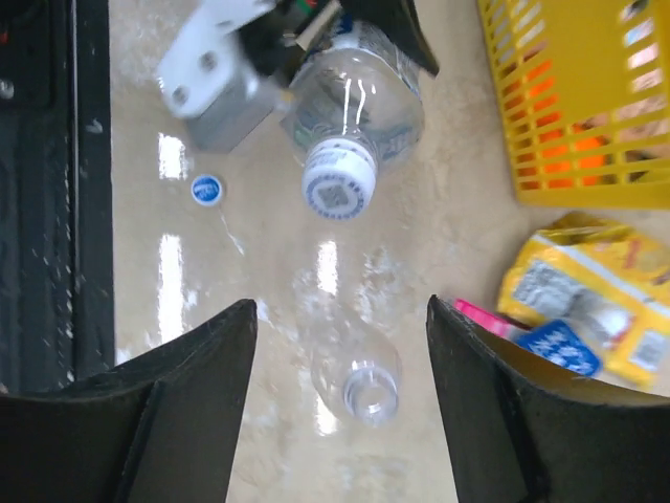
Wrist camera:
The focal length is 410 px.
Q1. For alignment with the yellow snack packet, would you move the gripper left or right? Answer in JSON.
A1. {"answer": "right"}

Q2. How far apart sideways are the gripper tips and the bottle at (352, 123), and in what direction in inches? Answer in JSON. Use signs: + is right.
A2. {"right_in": 0.2}

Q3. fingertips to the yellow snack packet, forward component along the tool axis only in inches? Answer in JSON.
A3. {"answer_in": 7.6}

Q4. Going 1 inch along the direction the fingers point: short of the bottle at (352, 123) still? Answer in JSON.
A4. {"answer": true}

